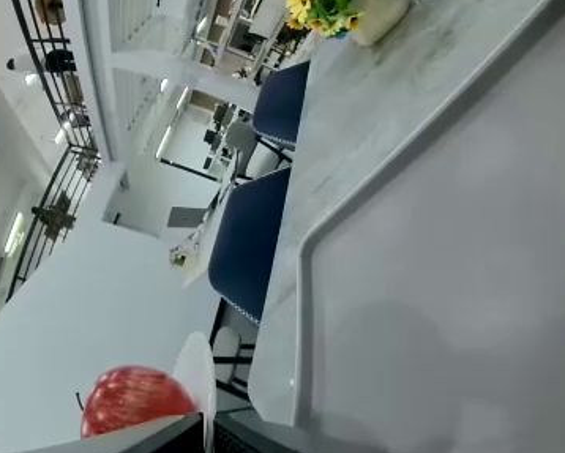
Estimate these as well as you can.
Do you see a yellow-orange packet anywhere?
No

What depth does the camera see the point at <125, 322> at?
Looks like 2095 mm.

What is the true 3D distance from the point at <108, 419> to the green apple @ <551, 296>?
This photo doesn't show any green apple.

how far is it the apple @ <136, 400> to the point at <46, 303>
Around 2969 mm, point to point.

